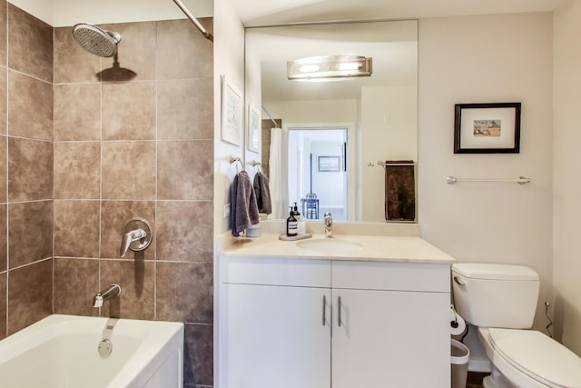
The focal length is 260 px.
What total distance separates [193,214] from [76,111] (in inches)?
35.1

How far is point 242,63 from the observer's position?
191 cm

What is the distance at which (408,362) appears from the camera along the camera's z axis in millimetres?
1282

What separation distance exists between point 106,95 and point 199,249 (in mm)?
993

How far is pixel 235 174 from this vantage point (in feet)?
5.59

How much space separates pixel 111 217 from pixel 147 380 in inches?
33.3

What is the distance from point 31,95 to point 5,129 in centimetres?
24

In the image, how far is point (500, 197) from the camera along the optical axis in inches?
69.8

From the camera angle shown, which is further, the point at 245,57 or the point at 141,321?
the point at 245,57

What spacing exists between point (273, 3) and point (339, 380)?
221 centimetres

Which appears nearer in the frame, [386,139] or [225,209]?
[225,209]

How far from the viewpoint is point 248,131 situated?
191 centimetres

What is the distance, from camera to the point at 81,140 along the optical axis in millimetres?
1457

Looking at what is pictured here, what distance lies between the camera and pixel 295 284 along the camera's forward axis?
4.43 ft

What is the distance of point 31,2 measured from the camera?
1.34 m

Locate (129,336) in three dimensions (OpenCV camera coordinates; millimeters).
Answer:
(-829, 733, 1337)

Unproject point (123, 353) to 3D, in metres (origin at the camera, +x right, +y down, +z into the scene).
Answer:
(-0.86, 0.82, 1.33)

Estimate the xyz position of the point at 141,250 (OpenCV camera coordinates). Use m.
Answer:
(-0.82, 0.31, 1.42)

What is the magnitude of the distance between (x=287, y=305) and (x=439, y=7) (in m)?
2.08

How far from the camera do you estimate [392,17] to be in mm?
1806
